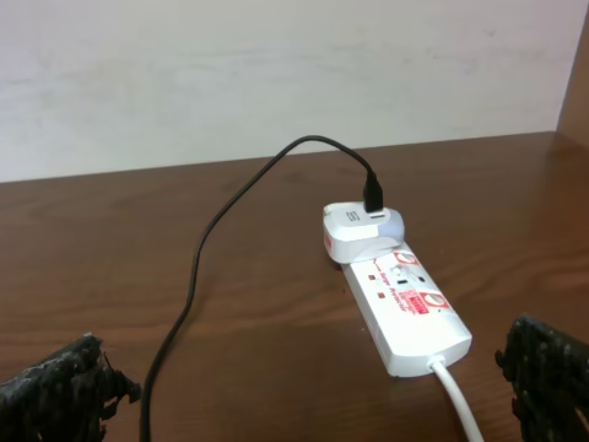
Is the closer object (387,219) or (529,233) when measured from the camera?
(387,219)

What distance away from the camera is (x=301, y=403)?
0.27 m

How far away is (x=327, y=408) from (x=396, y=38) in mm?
503

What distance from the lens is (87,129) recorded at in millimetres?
561

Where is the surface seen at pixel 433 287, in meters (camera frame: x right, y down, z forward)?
(0.114, 0.055, 0.327)

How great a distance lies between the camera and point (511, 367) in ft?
0.30

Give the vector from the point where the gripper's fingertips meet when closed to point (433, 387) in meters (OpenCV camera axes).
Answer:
(0.097, 0.080, 0.180)

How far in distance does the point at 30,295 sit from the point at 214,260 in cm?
17.3

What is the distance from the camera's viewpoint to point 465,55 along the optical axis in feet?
1.95

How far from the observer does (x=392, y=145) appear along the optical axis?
0.65 metres

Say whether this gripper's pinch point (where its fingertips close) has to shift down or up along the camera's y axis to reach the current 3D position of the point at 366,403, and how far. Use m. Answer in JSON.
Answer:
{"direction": "down", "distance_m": 0.088}

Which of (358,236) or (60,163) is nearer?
(358,236)

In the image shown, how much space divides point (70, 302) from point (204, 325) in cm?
13.4

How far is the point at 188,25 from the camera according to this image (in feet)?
1.69

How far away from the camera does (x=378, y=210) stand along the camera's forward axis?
36.0 centimetres

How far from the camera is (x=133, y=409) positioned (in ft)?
0.88

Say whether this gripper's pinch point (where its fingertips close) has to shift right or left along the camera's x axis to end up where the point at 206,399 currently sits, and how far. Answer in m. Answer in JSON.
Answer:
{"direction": "left", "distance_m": 0.059}

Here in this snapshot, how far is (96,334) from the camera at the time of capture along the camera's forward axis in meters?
0.33

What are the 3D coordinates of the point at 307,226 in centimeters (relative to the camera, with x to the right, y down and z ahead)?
(1.5, 0.6, 45.4)

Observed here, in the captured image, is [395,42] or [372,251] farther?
[395,42]

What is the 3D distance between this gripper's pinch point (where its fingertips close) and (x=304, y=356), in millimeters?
217

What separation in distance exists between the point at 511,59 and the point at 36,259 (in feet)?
2.29

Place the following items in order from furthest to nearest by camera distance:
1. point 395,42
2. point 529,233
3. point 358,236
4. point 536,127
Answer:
point 536,127
point 395,42
point 529,233
point 358,236

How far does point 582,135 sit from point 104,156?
0.74 m

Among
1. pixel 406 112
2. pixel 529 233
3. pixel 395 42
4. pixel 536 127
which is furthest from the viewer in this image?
pixel 536 127

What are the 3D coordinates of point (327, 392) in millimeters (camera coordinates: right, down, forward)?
(23, 118, 275)
